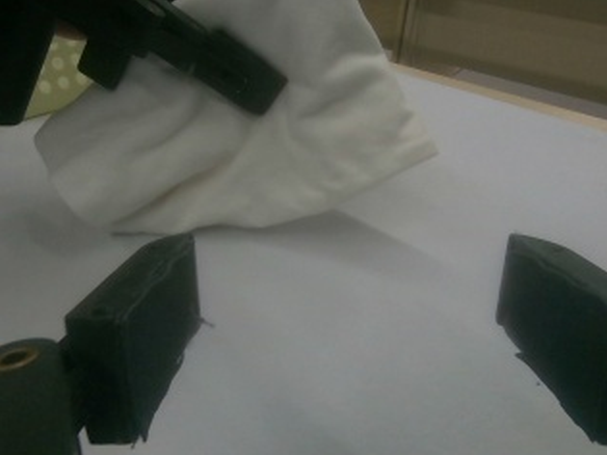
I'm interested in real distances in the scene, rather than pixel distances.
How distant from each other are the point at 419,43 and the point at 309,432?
6.033 feet

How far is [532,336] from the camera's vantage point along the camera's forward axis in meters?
0.083

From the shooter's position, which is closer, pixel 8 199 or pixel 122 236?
pixel 122 236

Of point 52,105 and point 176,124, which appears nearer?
point 176,124

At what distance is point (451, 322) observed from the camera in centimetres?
18.0

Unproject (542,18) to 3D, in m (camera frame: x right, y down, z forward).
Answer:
(0.805, -0.705, 1.387)

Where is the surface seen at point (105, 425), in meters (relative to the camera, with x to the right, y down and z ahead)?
(-0.032, 0.032, 0.068)

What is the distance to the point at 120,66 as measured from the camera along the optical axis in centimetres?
18.9

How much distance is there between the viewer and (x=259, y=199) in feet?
0.731

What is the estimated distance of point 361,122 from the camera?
20.9 cm

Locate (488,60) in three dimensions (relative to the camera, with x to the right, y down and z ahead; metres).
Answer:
(0.703, -0.633, 1.571)

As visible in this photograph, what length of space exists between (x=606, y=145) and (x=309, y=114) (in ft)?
0.914

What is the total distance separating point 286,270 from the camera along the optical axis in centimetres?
20.9

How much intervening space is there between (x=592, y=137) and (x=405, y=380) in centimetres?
31.2

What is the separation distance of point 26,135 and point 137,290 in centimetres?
31.4

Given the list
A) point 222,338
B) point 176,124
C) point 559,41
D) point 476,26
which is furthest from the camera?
point 476,26

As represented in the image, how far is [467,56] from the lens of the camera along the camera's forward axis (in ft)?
5.305

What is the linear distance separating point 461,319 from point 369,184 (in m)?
0.079

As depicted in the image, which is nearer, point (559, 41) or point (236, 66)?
point (236, 66)

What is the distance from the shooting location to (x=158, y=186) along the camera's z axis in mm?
213

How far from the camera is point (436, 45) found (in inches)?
65.73

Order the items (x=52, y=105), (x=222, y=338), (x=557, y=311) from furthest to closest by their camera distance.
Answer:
(x=52, y=105) > (x=222, y=338) > (x=557, y=311)

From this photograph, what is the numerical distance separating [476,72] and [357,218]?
164.1 centimetres
